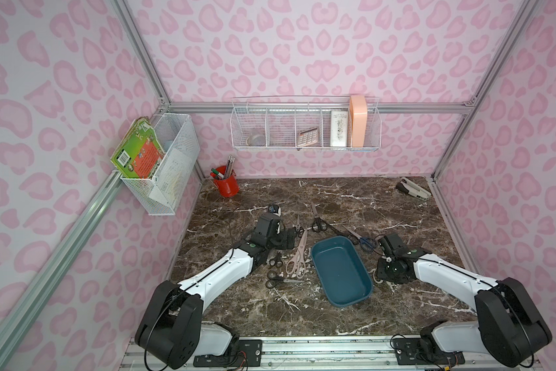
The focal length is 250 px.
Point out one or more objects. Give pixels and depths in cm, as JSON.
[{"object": "black scissors lying sideways", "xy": [270, 283], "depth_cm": 89.1}, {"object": "large black handled scissors", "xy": [319, 225], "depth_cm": 104.7}, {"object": "pink rectangular box", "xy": [358, 112], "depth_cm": 82.4}, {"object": "green red booklet", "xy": [139, 154], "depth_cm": 73.6}, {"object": "red pen cup", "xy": [228, 186], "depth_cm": 113.4}, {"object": "white black stapler", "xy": [413, 189], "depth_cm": 115.0}]
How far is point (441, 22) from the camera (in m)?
0.78
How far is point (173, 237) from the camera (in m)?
1.04
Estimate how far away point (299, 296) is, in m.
0.86
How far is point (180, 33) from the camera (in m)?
0.79
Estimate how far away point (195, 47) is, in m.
0.83
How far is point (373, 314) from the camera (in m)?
0.82
